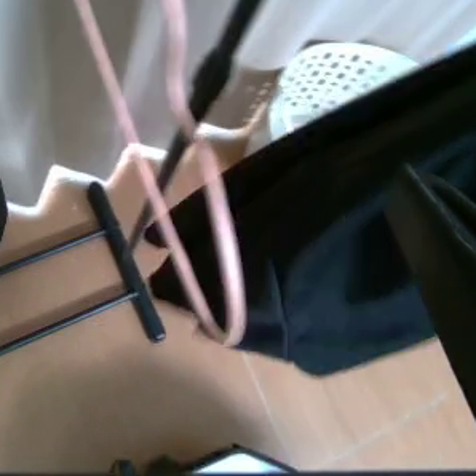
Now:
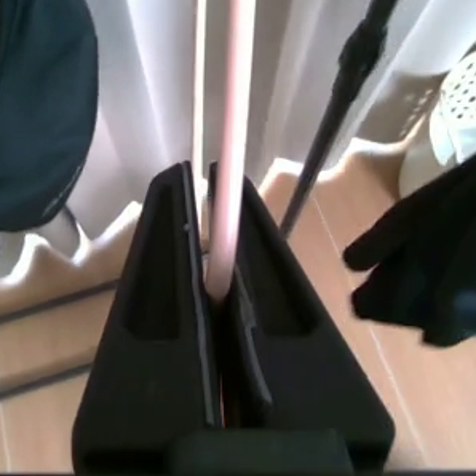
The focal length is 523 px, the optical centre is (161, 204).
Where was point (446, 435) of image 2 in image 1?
[287, 391]
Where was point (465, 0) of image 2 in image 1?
[297, 7]
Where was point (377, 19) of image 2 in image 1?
[226, 49]
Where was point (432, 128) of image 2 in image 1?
[270, 115]
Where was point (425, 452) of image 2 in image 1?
[270, 409]
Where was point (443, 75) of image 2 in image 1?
[280, 70]
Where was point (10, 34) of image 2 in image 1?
out of view
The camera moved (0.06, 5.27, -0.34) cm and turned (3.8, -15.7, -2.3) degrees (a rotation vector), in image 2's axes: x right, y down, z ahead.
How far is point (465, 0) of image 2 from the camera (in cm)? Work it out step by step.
In image 1: (297, 7)
Lens distortion: small
Corrected for the turn = (297, 7) rotated by (-3.8, 15.7, 2.3) degrees = (469, 34)
Shift in y = 34 - 0 = 34 px
Pixels from centre = 34 - 204 = -170 px
Depth = (focal length · move down - pixels from centre · move ahead) / shift = (523 · 5.27 - (-170) · (-0.34)) / 34 = (2756.21 - 57.8) / 34 = 2698.41 / 34 = 79.4 cm
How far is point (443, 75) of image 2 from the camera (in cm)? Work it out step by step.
In image 1: (280, 70)
Lens distortion: small
Corrected for the turn = (280, 70) rotated by (-3.8, 15.7, 2.3) degrees = (447, 102)
Shift in y = 102 - 75 = 27 px
Pixels from centre = 102 - 204 = -102 px
Depth = (focal length · move down - pixels from centre · move ahead) / shift = (523 · 5.27 - (-102) · (-0.34)) / 27 = (2756.21 - 34.68) / 27 = 2721.53 / 27 = 100.8 cm
